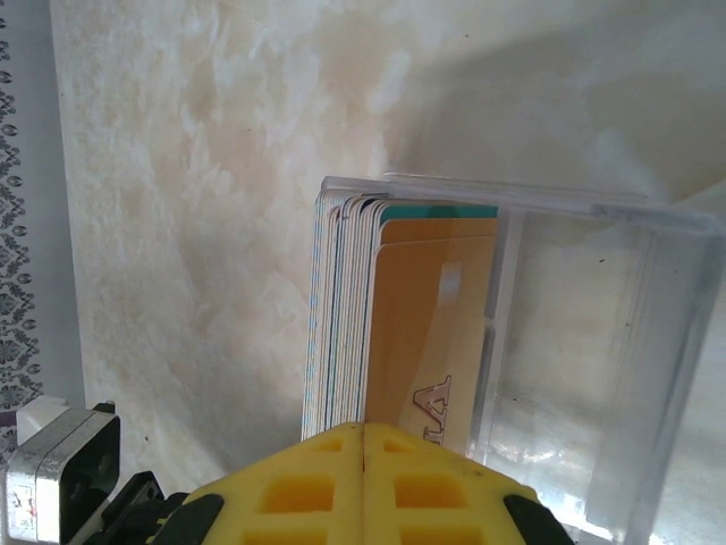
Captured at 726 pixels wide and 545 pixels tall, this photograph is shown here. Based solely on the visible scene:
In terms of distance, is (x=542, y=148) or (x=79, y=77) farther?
(x=79, y=77)

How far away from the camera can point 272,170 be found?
0.753ft

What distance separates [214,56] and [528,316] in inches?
9.04

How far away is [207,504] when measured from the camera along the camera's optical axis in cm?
6.1

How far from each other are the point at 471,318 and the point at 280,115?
150mm

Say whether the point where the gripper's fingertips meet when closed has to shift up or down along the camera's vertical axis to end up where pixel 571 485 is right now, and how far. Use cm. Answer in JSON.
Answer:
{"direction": "down", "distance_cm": 2.9}

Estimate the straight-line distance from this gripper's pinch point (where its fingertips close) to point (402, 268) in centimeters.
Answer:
3.8

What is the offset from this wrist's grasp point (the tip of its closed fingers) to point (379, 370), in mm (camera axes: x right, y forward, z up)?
(3, 7, 14)

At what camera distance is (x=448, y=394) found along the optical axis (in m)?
0.124

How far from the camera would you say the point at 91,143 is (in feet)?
1.442

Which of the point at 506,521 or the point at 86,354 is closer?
the point at 506,521

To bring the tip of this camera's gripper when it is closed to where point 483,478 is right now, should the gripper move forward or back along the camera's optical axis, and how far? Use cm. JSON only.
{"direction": "back", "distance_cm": 2.6}

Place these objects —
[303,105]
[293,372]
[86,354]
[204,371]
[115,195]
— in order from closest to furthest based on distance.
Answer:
[303,105] → [293,372] → [204,371] → [115,195] → [86,354]

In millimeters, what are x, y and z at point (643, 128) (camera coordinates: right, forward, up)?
(72, 114, 38)

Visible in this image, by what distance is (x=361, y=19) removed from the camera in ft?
0.579

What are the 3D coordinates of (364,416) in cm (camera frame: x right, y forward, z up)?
(0.0, 10.0, -3.1)

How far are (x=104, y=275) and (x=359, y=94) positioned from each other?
38.3 cm

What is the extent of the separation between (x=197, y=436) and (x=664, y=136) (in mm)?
334

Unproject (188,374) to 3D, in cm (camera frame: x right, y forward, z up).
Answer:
(-13.0, 33.1, -7.2)

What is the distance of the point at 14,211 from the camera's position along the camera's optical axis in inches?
21.15

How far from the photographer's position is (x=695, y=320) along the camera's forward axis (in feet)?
0.362

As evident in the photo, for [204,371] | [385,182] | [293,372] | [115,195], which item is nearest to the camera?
[385,182]

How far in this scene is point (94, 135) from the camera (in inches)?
16.98

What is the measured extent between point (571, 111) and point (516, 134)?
17 mm

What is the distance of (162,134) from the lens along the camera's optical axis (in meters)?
0.320

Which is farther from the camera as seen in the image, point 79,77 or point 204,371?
point 79,77

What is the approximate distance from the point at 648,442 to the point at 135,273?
1.272 ft
